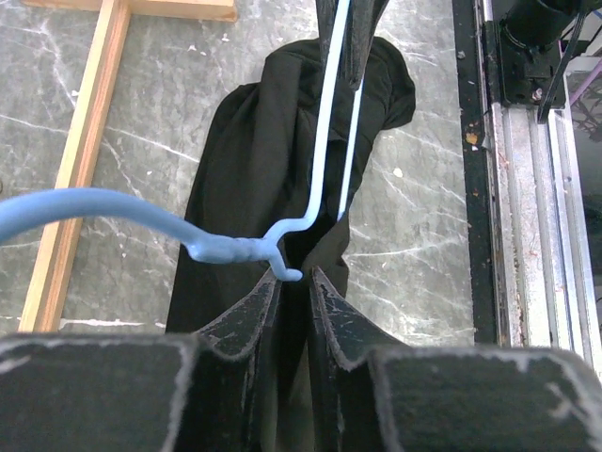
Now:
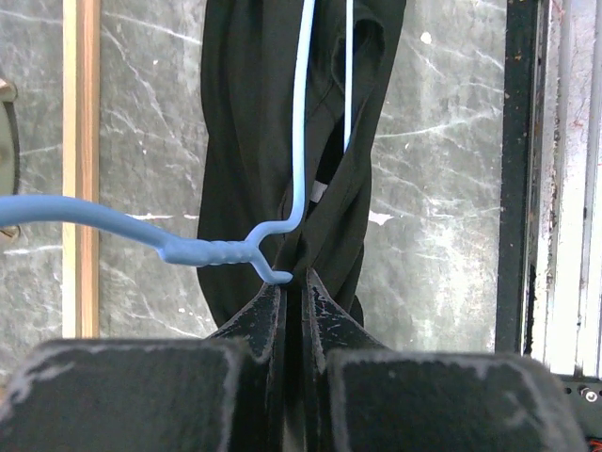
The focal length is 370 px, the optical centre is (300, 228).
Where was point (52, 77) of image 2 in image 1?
[42, 178]
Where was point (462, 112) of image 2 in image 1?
[432, 237]
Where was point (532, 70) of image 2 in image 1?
[488, 205]
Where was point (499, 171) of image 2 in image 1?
[470, 293]
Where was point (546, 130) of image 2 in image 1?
[506, 257]
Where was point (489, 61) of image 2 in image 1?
[452, 196]
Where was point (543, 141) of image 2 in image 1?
[505, 267]
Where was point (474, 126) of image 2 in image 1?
[444, 250]
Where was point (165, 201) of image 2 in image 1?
[137, 306]
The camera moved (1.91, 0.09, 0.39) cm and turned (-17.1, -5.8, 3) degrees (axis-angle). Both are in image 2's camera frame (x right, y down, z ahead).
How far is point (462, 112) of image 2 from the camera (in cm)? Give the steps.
In image 1: (432, 237)
Lens distortion: small
Without the rotation = (432, 237) rotated by (17.1, 5.8, -3) degrees = (480, 113)
Parallax in x = 480 - 462 = 18 px
Pixels from centre = 480 - 300 = 180 px
Depth = (focal length × move right - pixels from centre × move ahead) / parallax = (370 × 1.91 - 180 × 0.39) / 18 = (706.7 - 70.2) / 18 = 636.5 / 18 = 35.4 cm
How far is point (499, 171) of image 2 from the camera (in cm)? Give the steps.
In image 1: (470, 293)
Lens distortion: small
Without the rotation = (470, 293) rotated by (17.1, 5.8, -3) degrees = (517, 172)
Parallax in x = 517 - 499 = 18 px
Pixels from centre = 517 - 300 = 217 px
Depth = (focal length × move right - pixels from centre × move ahead) / parallax = (370 × 1.91 - 217 × 0.39) / 18 = (706.7 - 84.63) / 18 = 622.07 / 18 = 34.6 cm
